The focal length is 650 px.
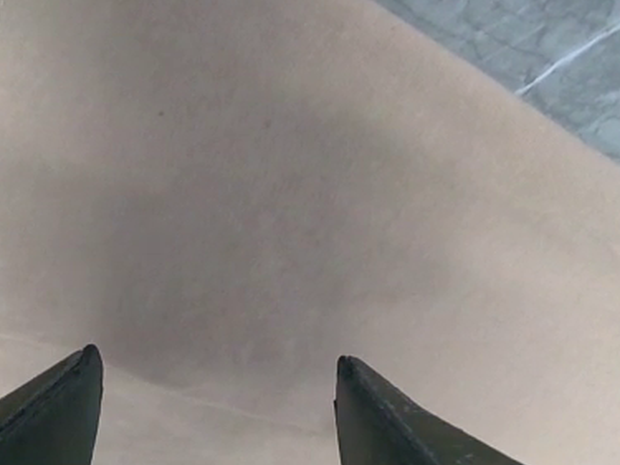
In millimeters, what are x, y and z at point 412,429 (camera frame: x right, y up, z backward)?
(15, -30, -98)

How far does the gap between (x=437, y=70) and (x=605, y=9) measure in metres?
0.04

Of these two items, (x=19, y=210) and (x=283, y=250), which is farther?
(x=283, y=250)

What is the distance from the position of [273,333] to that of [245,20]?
84mm

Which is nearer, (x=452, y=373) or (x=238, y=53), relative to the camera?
(x=238, y=53)

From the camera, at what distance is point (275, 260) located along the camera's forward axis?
0.17m

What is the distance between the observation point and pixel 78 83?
143mm

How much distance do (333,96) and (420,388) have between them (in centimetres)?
9.8

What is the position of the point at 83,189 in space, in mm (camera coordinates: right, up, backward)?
(-55, 10, -153)

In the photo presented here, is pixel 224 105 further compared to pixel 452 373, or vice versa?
pixel 452 373

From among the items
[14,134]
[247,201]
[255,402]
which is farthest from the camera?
[255,402]

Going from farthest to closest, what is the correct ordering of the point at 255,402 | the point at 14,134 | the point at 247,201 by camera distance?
the point at 255,402 > the point at 247,201 > the point at 14,134

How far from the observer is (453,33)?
6.29 inches

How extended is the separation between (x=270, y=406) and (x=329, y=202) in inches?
2.67

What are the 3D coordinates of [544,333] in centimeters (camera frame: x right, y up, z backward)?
(7.3, -3.2, -20.7)

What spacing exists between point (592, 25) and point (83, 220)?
132mm

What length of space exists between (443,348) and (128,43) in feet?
0.41

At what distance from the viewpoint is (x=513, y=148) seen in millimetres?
176

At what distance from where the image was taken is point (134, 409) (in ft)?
0.60

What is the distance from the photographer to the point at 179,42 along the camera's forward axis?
0.14 metres

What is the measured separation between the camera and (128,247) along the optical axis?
16.2 cm

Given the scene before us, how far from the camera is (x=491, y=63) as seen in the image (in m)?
0.17

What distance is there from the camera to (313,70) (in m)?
0.15
